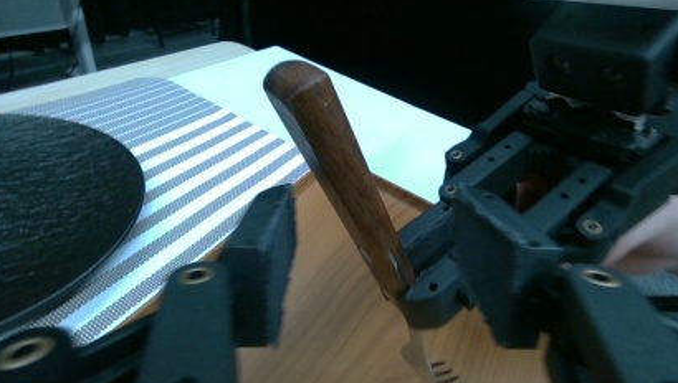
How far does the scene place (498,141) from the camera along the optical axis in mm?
178

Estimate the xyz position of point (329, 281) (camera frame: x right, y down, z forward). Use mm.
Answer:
(-7, 65, 260)

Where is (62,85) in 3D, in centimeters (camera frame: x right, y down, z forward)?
(-32.3, -12.4, 41.8)

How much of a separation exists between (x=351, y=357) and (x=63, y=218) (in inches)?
8.57

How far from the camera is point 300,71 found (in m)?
0.091

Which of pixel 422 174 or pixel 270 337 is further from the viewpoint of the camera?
pixel 422 174

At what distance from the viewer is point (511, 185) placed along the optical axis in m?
0.173

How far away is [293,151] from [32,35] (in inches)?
75.76

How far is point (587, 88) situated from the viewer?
14.9 cm

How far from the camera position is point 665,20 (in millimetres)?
123

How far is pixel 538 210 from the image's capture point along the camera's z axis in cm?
13.7

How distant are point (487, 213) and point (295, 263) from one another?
0.657ft

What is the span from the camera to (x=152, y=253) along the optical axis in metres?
0.253

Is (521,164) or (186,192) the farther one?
(186,192)

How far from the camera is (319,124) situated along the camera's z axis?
0.096 metres

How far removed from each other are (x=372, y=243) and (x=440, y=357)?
15.6cm

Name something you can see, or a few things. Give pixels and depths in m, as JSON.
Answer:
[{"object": "wooden-handled fork", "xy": [339, 167], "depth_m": 0.103}, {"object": "orange tray", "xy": [339, 339], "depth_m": 0.229}]

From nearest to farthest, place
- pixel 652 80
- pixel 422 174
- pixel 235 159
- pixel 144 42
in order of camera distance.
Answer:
pixel 652 80 → pixel 235 159 → pixel 422 174 → pixel 144 42
